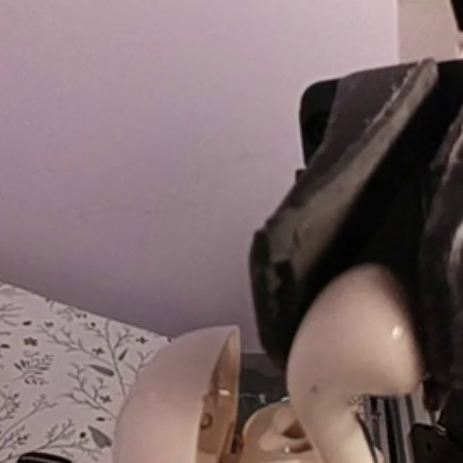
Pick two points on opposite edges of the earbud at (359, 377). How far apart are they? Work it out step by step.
Physical size ≈ 1.2 cm
Edge pixels: (292, 348), (399, 395)
Apparent size = √((399 − 292)² + (395 − 348)²) = 117 px
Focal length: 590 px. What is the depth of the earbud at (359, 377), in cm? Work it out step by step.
Distance from the camera = focal length × physical size ÷ apparent size = 590 × 1.2 ÷ 117 = 6.1 cm
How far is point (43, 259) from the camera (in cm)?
74.1
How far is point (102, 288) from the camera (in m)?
0.74
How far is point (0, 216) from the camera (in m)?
0.73
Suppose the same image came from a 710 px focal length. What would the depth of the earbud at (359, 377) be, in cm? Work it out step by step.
Distance from the camera = focal length × physical size ÷ apparent size = 710 × 1.2 ÷ 117 = 7.3 cm
